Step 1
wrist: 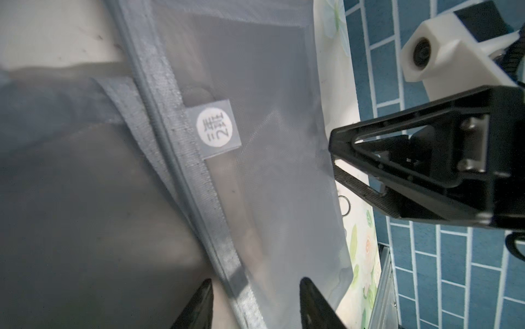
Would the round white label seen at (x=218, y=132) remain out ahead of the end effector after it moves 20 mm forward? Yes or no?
Yes.
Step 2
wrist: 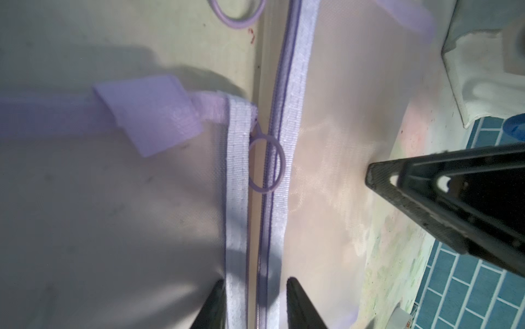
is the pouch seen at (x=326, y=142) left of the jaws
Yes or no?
No.
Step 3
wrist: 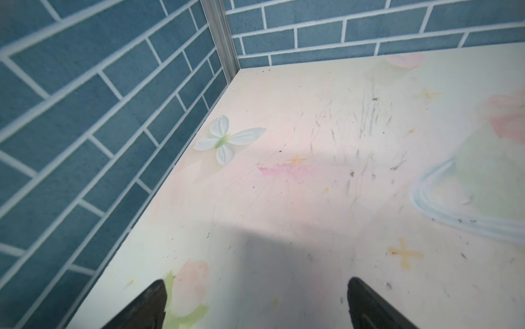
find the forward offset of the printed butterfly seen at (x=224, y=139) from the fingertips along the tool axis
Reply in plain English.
About 221 mm.
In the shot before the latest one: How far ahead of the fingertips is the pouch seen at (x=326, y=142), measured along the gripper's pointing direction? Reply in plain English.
41 mm ahead.
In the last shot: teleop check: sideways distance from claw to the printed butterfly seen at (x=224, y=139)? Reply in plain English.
51 mm left to line up with the printed butterfly seen at (x=224, y=139).
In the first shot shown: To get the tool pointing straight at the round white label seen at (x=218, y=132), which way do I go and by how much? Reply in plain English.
Shift it 21 mm left and 63 mm up.
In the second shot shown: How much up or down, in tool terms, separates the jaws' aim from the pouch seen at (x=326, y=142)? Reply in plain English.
Target offset 56 mm up.
